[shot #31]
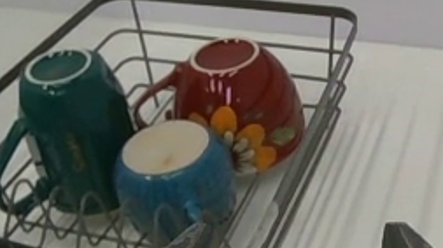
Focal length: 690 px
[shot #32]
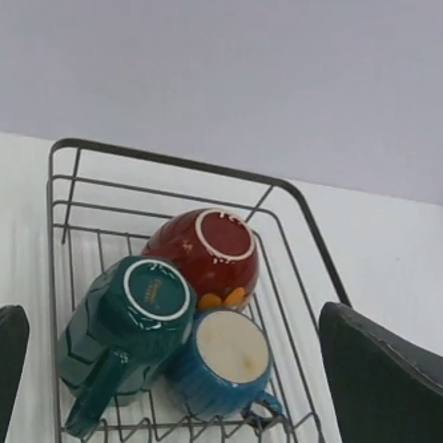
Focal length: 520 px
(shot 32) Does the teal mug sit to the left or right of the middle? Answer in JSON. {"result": "left"}
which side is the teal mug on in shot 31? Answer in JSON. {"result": "left"}
